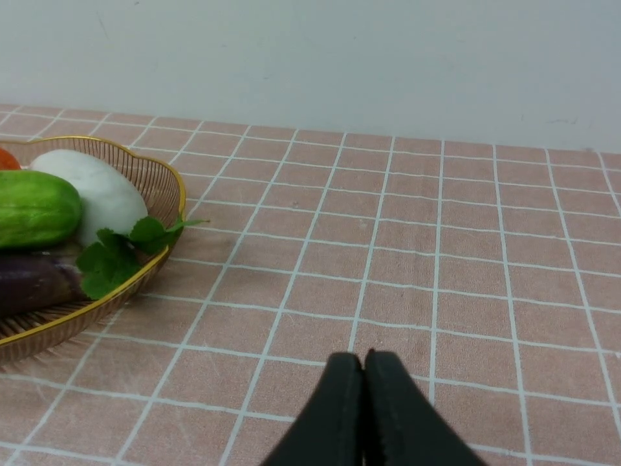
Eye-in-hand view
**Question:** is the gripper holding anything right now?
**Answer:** no, it's empty

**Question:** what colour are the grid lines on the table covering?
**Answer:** white

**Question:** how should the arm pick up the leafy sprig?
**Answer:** Pinch it lightly by the stem so the leaves don't get crushed or torn.

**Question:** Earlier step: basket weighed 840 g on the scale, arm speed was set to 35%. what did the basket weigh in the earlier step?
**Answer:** 840 g

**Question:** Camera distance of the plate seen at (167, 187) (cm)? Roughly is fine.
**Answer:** 44 cm.

